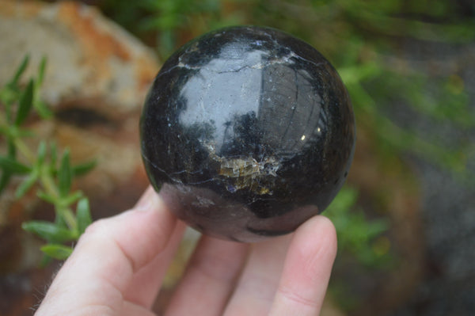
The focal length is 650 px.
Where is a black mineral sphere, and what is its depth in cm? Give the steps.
Pixel: (246, 132)
Edges: (161, 194), (335, 70)
Size in the image = sqrt((335 - 161)^2 + (194 - 70)^2) = 214 px
Real size: about 7.0 cm
Depth = focal length * real size / size in the image = 650 * 7.0 / 214 = 21.3 cm
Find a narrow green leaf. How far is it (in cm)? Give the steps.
Pixel: (49, 231)
Edges: (22, 224), (75, 237)
Size in the image = sqrt((75 - 22)^2 + (237 - 224)^2) = 55 px
Real size: about 2.1 cm
Depth = focal length * real size / size in the image = 650 * 2.1 / 55 = 24.8 cm
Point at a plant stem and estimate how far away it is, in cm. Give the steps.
Pixel: (48, 186)
Edges: (18, 138), (76, 229)
Size in the image = sqrt((76 - 18)^2 + (229 - 138)^2) = 108 px
Real size: about 4.5 cm
Depth = focal length * real size / size in the image = 650 * 4.5 / 108 = 27.1 cm
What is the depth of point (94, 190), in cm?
33.1
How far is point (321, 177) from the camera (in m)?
0.215
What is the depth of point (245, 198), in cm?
21.2
